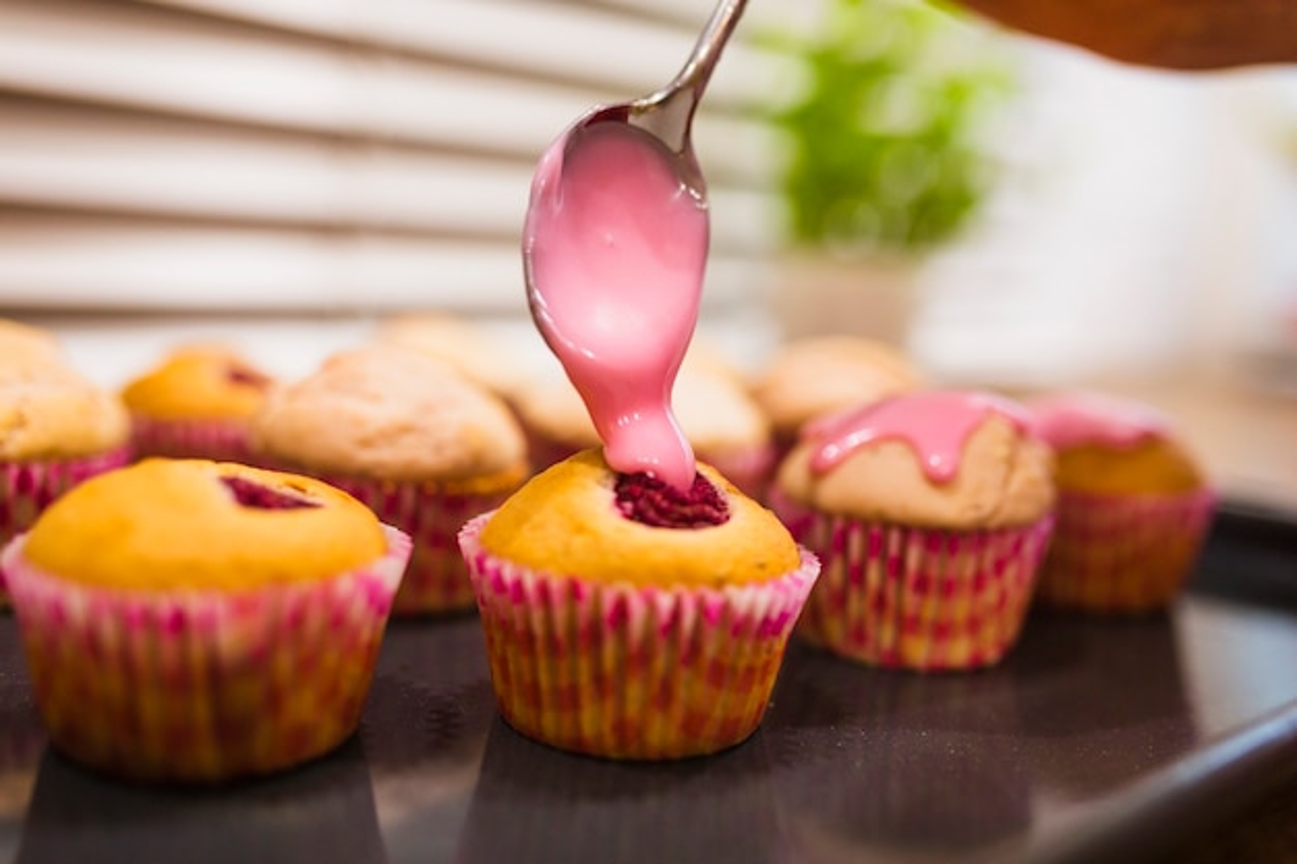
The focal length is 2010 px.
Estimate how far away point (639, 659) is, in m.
0.390
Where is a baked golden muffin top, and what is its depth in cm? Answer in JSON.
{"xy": [204, 529], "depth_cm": 36.0}
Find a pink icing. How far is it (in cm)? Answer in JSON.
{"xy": [618, 284], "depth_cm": 39.8}
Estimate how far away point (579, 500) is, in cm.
39.7
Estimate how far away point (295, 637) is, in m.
0.367
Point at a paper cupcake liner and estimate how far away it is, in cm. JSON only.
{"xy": [630, 655], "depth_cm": 39.0}
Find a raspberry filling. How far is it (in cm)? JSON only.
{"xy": [670, 502], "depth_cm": 39.8}
